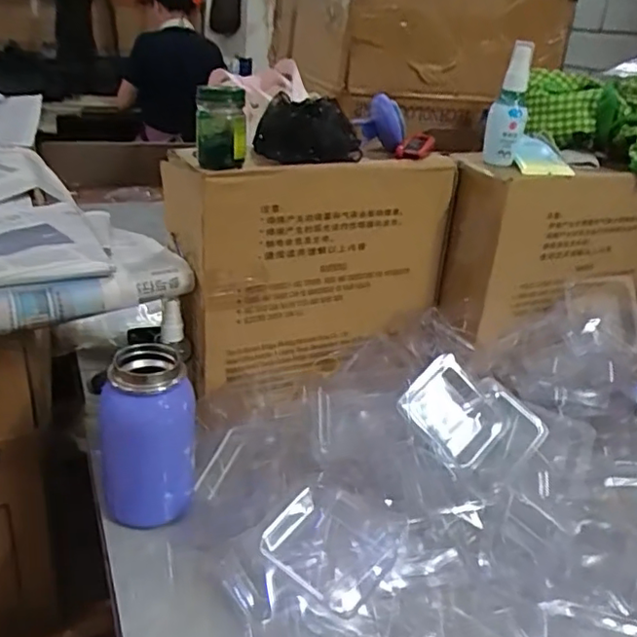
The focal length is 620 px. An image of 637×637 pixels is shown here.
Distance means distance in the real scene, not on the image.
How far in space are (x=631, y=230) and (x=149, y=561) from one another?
637mm

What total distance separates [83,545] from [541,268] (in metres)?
0.88

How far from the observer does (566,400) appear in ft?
2.00

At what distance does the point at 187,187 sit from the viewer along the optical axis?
560mm

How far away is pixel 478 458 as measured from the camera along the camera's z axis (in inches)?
22.04

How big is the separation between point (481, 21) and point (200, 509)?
67.8 cm

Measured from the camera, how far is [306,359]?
678 millimetres

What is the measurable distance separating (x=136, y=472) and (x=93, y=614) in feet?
1.10

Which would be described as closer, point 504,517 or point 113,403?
point 113,403

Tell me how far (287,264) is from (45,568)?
1.521ft

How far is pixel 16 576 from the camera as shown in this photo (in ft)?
2.35

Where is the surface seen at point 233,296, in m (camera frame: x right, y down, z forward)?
(-0.083, -0.021, 0.604)

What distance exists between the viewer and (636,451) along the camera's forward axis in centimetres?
60.8

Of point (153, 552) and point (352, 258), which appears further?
point (352, 258)

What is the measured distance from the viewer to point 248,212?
57.0cm

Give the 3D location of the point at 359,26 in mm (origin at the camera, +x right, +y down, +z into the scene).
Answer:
(54, -377, 801)

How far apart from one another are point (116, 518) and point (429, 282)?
407 millimetres

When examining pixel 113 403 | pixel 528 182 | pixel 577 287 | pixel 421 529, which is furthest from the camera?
pixel 577 287

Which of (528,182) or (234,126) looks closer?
(234,126)

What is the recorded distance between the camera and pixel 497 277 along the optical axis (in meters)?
0.67

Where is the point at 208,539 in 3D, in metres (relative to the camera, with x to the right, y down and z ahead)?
(-0.090, 0.182, 0.511)

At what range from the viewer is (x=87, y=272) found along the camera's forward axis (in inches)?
21.54

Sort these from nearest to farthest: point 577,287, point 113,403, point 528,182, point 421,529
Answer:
point 113,403 < point 421,529 < point 528,182 < point 577,287
